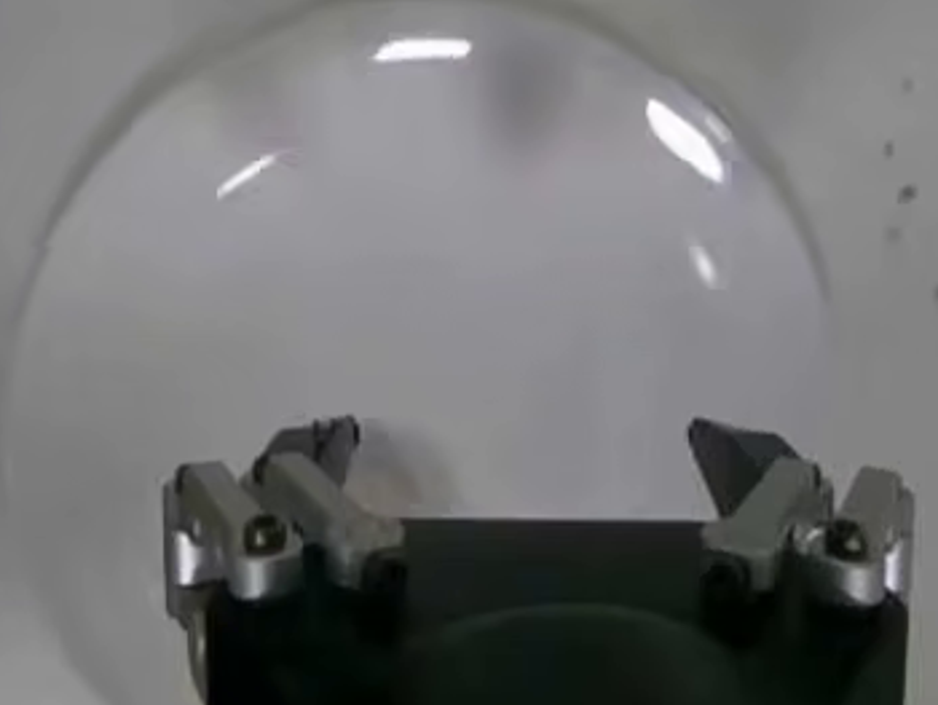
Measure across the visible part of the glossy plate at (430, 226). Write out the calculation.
True size ≈ 30.5 cm
Opposite edges: (7, 454), (756, 169)
Size in the image = √((756 − 7)² + (454 − 169)²) = 801 px
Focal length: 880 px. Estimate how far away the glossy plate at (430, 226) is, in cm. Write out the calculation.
Depth = focal length × true size / size in the image = 880 × 30.5 / 801 = 33.5 cm
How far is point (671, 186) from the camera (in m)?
0.366
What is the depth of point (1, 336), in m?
0.338
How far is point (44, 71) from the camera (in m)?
0.351
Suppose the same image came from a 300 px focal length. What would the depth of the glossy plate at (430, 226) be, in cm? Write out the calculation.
Depth = focal length × true size / size in the image = 300 × 30.5 / 801 = 11.4 cm
